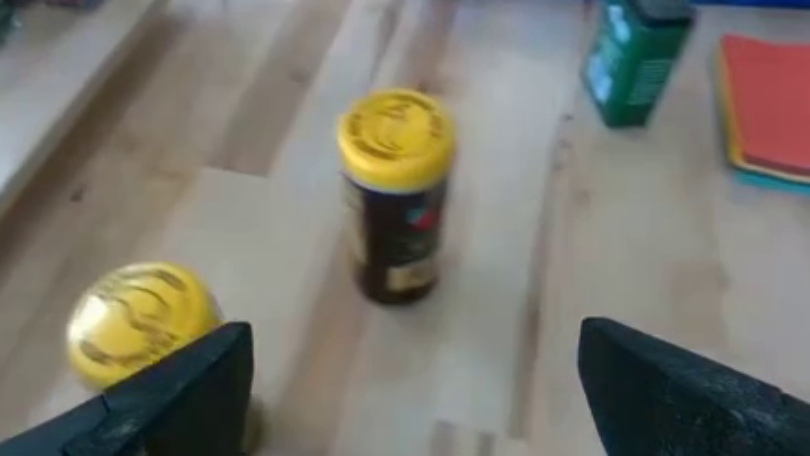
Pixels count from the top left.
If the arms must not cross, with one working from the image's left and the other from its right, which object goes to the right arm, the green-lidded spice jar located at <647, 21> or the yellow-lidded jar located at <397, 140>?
the green-lidded spice jar
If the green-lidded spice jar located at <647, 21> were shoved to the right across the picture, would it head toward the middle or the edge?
the edge
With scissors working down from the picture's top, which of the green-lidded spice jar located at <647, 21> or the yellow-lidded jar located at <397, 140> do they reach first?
the green-lidded spice jar
